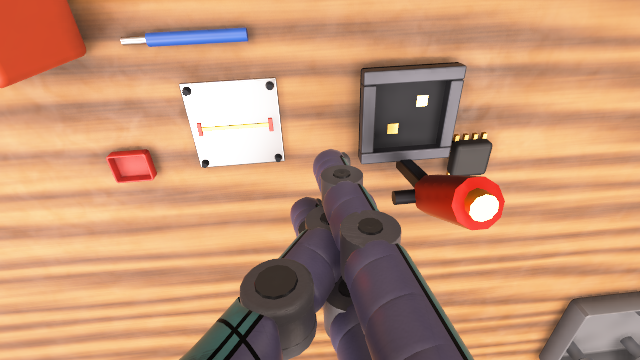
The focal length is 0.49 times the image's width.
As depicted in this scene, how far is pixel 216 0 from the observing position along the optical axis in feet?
1.28

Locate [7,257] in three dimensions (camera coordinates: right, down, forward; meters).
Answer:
(-0.538, 0.134, 0.559)

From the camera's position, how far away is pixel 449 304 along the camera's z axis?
0.75 metres

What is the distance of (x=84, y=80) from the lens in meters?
0.42

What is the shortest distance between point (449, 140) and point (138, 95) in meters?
0.45

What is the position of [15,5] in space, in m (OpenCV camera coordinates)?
(-0.278, -0.159, 0.297)

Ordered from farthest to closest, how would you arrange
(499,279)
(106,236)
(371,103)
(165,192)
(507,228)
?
(499,279) > (507,228) > (106,236) > (165,192) > (371,103)

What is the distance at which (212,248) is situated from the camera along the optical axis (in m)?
0.59

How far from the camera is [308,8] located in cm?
40.1

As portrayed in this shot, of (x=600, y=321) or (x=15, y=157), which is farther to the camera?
(x=600, y=321)

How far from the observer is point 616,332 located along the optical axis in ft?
2.88

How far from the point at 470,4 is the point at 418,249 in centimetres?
42.9

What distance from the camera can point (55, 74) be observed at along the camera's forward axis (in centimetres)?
41.4

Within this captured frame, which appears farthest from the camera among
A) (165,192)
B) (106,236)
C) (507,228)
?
(507,228)

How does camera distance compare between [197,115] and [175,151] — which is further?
[175,151]

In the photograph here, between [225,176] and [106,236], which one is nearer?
[225,176]

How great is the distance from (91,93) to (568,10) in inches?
25.30

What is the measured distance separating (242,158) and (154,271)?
0.30 meters

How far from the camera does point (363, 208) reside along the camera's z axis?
6.7 centimetres

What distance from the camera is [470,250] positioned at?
0.66 m

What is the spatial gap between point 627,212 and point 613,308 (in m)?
0.27

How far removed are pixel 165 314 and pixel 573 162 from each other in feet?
2.73

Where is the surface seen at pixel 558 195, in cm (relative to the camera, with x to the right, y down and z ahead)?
(44.4, 2.9, 60.4)
